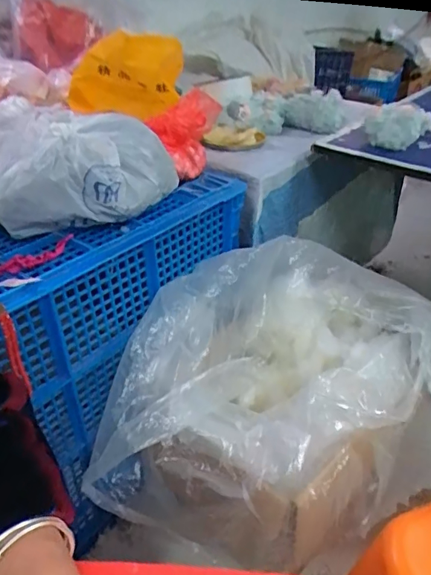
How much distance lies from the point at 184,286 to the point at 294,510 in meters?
0.322

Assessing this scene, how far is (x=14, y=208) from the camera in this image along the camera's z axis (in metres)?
0.549

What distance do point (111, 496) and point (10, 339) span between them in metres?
0.279

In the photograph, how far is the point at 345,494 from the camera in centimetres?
62.5

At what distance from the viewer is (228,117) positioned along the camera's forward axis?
3.003ft

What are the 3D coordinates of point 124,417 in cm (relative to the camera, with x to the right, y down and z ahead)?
(-11.8, 16.8, 58.5)

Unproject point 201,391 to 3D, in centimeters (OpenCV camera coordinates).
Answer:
(-1.8, 14.2, 61.6)

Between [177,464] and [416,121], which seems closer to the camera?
[177,464]

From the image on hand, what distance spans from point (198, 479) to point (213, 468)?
0.027 metres

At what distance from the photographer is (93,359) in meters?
0.624

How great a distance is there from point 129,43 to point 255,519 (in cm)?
72.3

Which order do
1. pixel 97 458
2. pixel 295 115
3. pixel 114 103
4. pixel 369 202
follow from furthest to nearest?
pixel 369 202 > pixel 295 115 > pixel 114 103 > pixel 97 458

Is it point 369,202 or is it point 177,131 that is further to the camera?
point 369,202

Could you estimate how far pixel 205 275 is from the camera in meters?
0.662

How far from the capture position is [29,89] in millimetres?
920

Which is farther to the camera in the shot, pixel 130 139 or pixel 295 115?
pixel 295 115

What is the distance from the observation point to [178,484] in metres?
0.574

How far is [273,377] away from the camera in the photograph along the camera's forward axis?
78.7 cm

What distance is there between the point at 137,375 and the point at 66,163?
0.280 metres

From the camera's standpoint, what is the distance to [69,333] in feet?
1.905

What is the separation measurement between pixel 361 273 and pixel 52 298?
488mm

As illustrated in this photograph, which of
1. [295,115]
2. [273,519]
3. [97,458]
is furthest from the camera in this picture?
[295,115]

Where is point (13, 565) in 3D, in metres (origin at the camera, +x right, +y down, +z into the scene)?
(-0.118, 0.162, 0.264)
